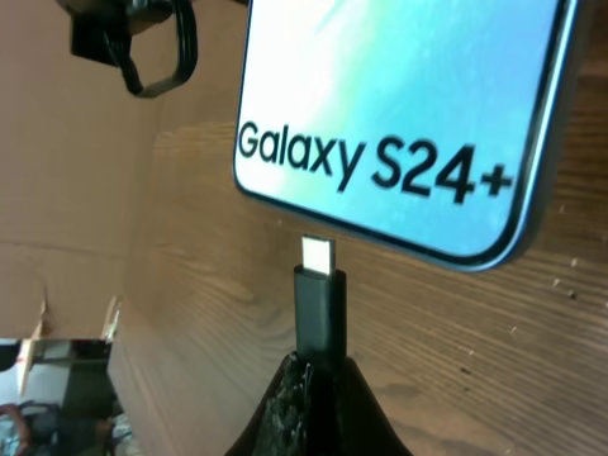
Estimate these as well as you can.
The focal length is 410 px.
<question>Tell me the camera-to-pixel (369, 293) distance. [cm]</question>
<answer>about 25 cm</answer>
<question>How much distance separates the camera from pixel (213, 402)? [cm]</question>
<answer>about 40 cm</answer>
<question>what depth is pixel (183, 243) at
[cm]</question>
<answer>about 54 cm</answer>
